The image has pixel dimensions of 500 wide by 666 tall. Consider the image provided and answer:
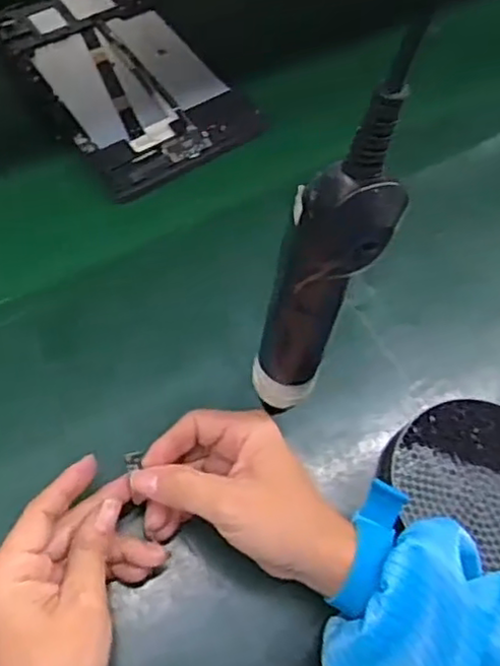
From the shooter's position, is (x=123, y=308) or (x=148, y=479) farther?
(x=123, y=308)

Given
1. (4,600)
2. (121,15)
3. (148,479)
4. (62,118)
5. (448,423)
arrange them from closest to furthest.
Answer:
1. (4,600)
2. (148,479)
3. (448,423)
4. (62,118)
5. (121,15)

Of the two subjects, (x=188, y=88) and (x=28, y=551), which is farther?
(x=188, y=88)

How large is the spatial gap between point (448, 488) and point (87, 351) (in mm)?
249

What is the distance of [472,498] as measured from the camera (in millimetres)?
436

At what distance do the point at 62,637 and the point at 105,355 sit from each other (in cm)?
18.9

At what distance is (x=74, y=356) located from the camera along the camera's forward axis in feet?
1.521

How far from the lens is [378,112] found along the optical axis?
0.728 feet

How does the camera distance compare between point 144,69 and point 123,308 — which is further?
point 144,69

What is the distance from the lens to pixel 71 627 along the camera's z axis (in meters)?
0.330

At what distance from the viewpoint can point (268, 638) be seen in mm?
409

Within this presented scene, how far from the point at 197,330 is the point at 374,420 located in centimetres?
13.1

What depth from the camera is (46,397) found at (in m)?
0.456

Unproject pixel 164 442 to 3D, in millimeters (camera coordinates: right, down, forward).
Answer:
(-49, 60, 381)

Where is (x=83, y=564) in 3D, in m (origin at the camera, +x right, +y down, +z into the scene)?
(-0.086, 0.117, 0.348)

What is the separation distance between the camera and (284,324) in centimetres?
33.8

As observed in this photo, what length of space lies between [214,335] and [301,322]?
0.131m

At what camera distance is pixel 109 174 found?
502mm

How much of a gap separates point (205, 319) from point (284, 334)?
0.415ft

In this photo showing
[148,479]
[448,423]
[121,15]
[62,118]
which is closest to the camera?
[148,479]

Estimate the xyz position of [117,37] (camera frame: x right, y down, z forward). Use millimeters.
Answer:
(-119, -265, 568)

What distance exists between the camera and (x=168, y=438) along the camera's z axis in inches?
15.05

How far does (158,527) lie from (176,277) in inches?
6.66
